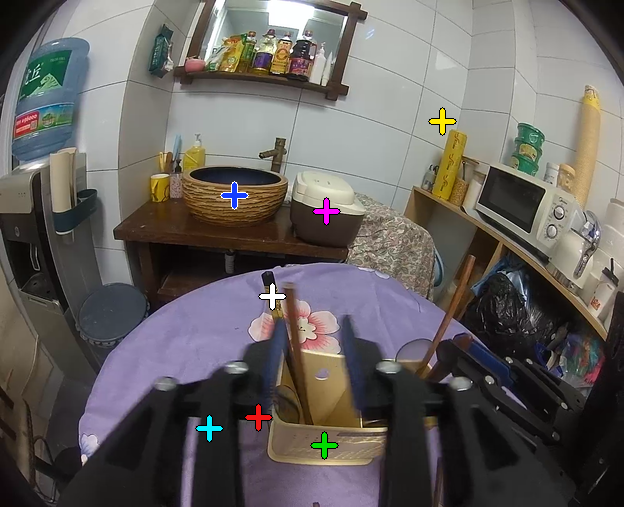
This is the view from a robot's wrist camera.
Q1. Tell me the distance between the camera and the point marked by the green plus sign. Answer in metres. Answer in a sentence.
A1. From where the picture was taken, the point marked by the green plus sign is about 0.158 meters away.

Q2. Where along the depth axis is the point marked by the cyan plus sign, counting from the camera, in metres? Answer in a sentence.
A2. In this image, the depth of the point marked by the cyan plus sign is roughly 0.048 meters.

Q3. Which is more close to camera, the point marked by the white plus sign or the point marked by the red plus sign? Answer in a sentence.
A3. Comparing the point marked by the white plus sign and the point marked by the red plus sign, the smaller distance from the camera belongs to the point marked by the red plus sign.

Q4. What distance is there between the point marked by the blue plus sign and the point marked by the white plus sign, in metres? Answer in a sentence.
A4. A straight line from the point marked by the blue plus sign to the point marked by the white plus sign would be 0.567 meters long.

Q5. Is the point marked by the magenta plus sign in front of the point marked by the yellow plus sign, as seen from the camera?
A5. Yes.

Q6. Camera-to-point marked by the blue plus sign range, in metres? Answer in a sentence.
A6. The distance between the lens and the point marked by the blue plus sign is 0.646 meters.

